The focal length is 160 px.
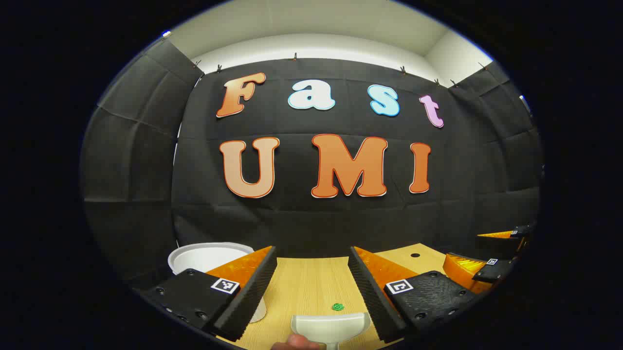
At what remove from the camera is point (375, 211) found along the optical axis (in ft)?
2.393

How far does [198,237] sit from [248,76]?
1205 mm

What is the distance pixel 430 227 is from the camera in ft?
2.416

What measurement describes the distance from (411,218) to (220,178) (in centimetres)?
108.7

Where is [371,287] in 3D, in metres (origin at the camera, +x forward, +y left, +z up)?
(0.079, -0.043, -0.089)

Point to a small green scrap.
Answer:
[338, 306]

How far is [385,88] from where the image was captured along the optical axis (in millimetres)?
757

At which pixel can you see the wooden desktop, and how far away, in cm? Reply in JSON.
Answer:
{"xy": [306, 282], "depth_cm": 50.8}

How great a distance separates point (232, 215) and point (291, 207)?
1.047 feet

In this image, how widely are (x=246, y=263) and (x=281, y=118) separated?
760 mm

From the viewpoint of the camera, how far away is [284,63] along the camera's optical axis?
0.753 m

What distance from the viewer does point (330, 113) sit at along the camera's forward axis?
0.741m

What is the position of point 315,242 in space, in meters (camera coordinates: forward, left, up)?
(0.721, -0.023, -0.371)

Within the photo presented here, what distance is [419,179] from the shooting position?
74.2 cm

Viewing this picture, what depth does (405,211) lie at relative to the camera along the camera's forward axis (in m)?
0.735

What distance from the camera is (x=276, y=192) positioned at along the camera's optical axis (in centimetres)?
72.1

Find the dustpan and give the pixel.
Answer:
[330, 326]

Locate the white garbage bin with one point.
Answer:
[209,257]
